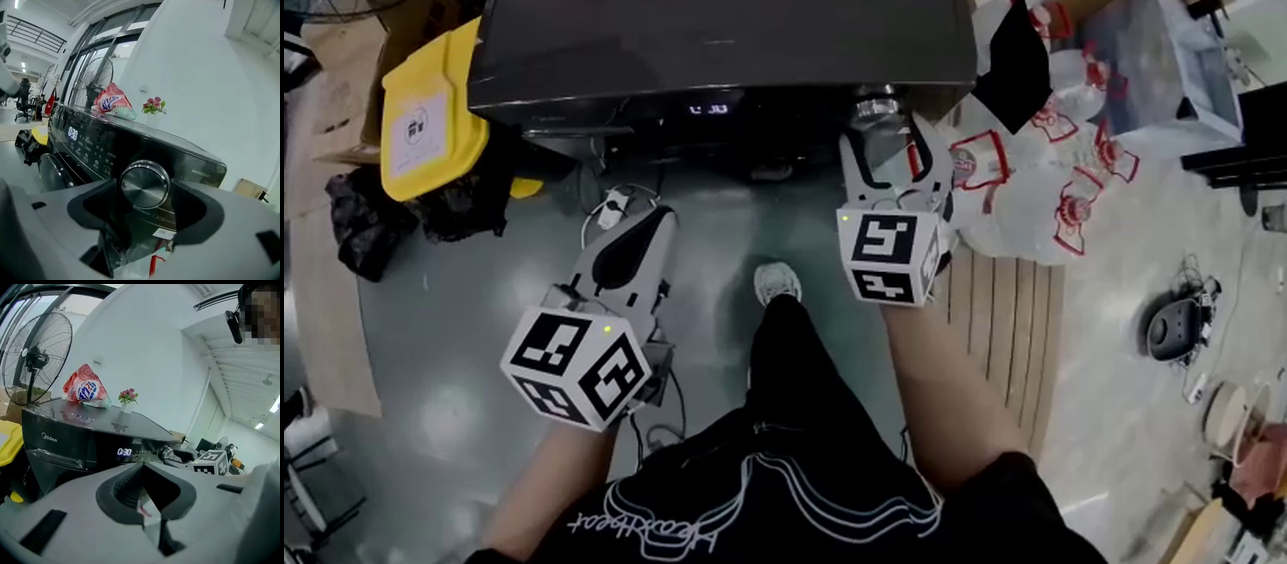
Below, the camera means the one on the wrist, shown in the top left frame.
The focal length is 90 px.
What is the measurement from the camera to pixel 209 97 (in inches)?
25.96

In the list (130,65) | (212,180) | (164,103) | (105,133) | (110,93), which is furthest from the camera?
(130,65)

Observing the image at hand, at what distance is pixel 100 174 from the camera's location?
0.14 m

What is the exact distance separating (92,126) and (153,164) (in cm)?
12.1

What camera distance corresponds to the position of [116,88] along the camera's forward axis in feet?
1.53

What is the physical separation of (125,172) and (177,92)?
3.032 feet

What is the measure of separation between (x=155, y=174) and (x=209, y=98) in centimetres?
96.1

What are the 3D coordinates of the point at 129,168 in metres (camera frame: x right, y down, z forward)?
(-0.012, 0.036, 0.107)

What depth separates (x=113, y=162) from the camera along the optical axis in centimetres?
13.1

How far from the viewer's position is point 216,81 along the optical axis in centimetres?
60.4

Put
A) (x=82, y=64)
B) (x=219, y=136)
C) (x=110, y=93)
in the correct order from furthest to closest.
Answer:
(x=82, y=64)
(x=219, y=136)
(x=110, y=93)

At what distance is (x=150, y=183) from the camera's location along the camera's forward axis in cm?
9.8

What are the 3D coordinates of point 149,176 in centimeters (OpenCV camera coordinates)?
(1.1, 4.3, 9.9)

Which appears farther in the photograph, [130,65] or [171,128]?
[130,65]

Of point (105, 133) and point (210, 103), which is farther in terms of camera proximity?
point (210, 103)

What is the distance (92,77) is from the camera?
1583 mm

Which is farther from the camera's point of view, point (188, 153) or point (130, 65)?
point (130, 65)

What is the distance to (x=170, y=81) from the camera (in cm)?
78.3

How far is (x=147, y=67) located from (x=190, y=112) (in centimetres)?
72.1

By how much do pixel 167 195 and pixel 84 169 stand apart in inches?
6.20

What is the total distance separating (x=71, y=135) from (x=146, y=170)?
182mm

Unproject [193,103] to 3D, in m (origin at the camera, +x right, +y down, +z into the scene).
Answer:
(0.513, -0.344, 0.724)

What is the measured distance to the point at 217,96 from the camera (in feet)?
2.05
